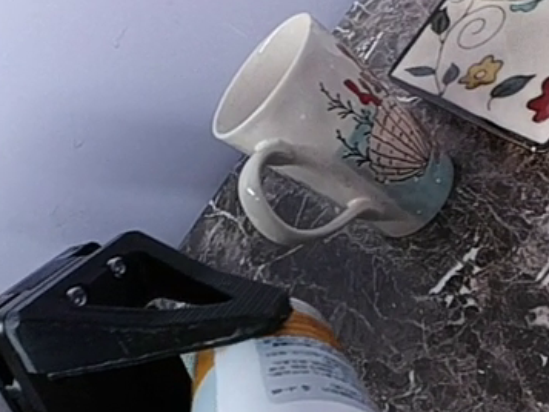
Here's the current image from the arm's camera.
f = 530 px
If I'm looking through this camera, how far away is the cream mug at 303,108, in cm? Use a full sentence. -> The camera is separated from the cream mug at 303,108 by 26.2 cm.
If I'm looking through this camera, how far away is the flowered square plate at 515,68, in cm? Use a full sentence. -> The camera is separated from the flowered square plate at 515,68 by 29.2 cm.
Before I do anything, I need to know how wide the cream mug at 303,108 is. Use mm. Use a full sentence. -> To fit around the cream mug at 303,108, the fingers should spread 152 mm.
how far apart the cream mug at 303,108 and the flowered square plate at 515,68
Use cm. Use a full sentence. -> As the crow flies, the cream mug at 303,108 to the flowered square plate at 515,68 is 16.0 cm.
